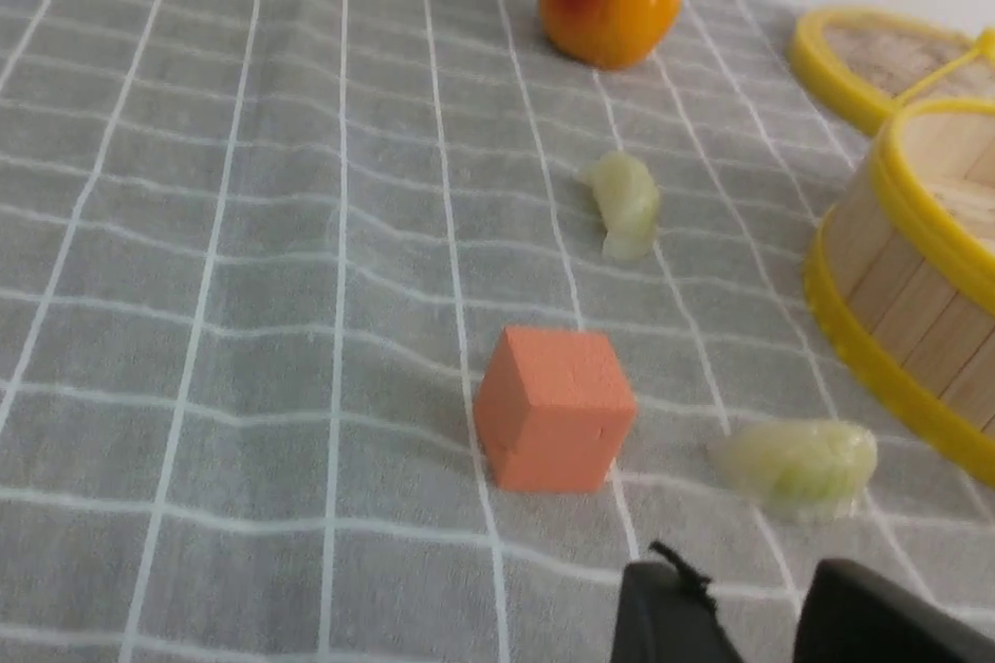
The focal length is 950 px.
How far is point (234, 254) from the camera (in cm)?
35.1
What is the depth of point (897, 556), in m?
0.313
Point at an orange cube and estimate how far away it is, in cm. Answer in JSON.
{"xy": [555, 408], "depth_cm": 27.7}
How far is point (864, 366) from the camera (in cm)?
38.2
